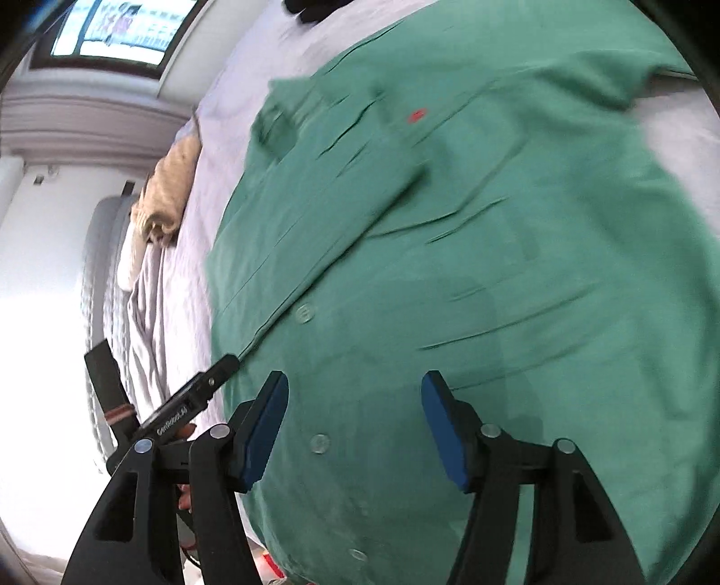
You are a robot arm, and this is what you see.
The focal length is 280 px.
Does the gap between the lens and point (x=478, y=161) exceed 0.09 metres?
yes
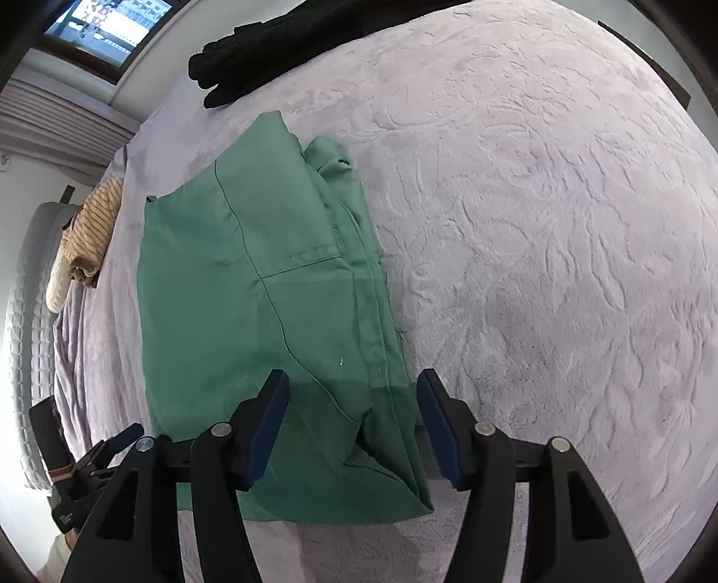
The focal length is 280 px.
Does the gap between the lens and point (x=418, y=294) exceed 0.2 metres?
no
